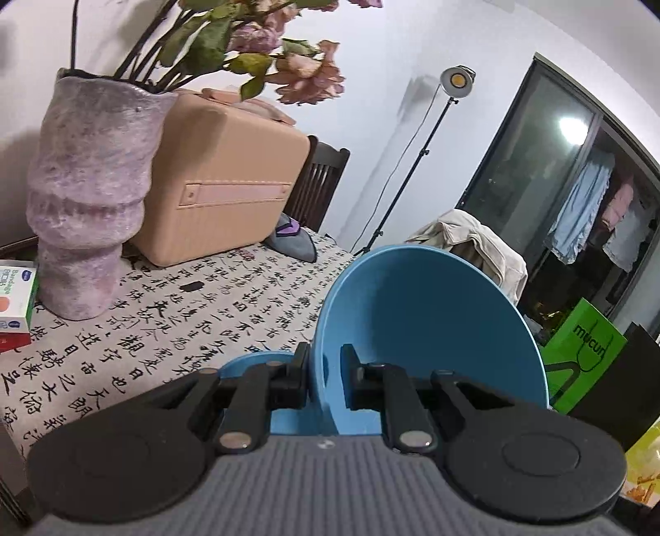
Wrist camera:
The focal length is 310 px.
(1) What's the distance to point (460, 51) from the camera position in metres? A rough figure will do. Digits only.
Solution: 1.6
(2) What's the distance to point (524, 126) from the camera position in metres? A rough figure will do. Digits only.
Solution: 1.7
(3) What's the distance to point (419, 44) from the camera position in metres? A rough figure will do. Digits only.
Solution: 1.2
